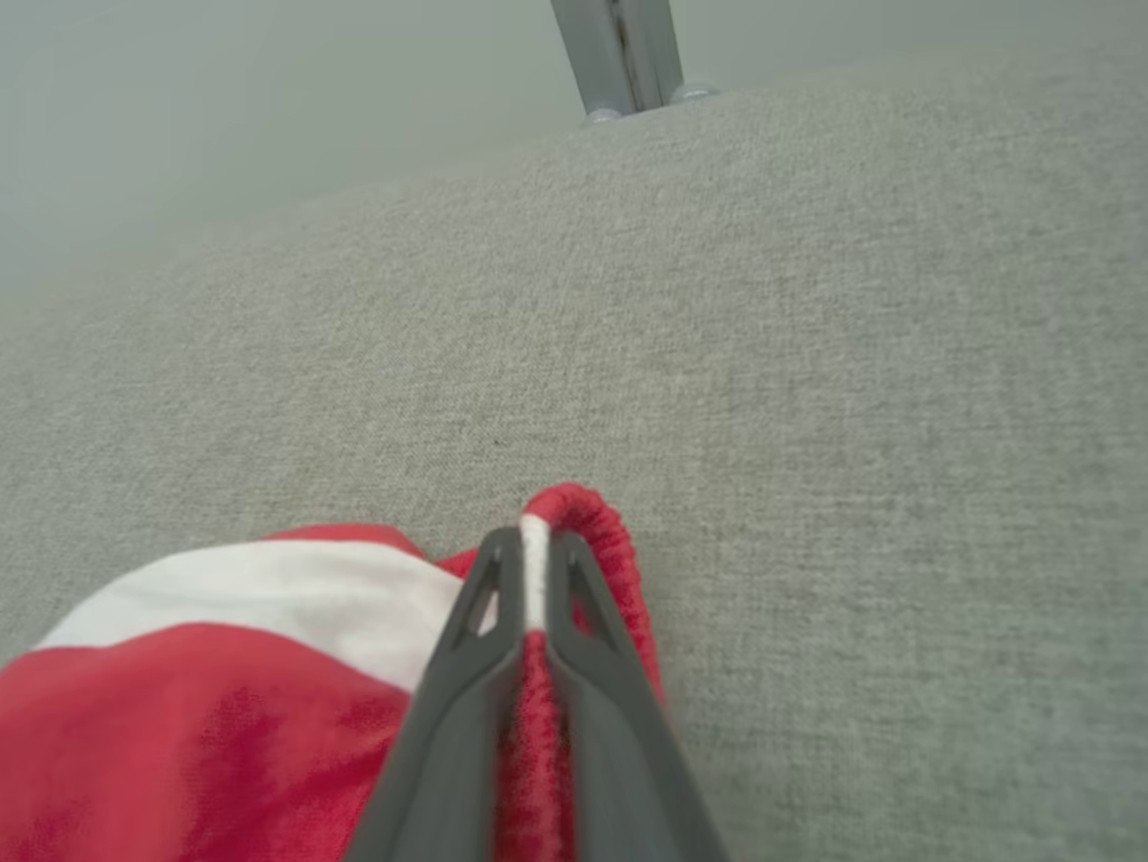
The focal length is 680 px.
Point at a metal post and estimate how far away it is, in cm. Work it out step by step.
Position in the image: (622, 57)
Opposite edges: (570, 61), (675, 41)
Span in pixels = √((675 − 570)² + (61 − 41)²) = 107 px
Physical span ≈ 7.5 cm
Distance = focal length × physical span ÷ span in pixels = 680 × 7.5 ÷ 107 = 47.7 cm
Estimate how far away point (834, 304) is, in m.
0.14
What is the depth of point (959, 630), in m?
0.10
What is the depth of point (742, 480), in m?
0.12
